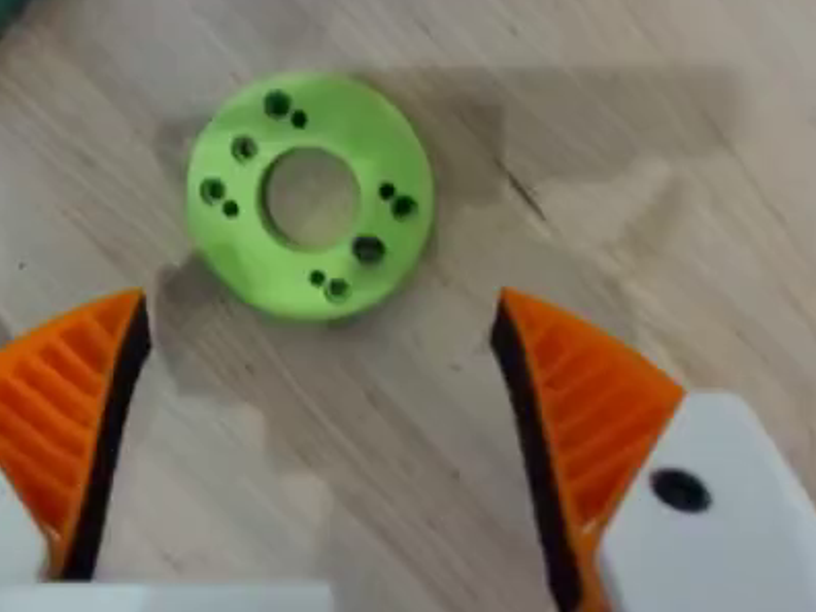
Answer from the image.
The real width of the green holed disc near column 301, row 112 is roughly 9 centimeters.
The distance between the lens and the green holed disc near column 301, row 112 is 27 centimeters.
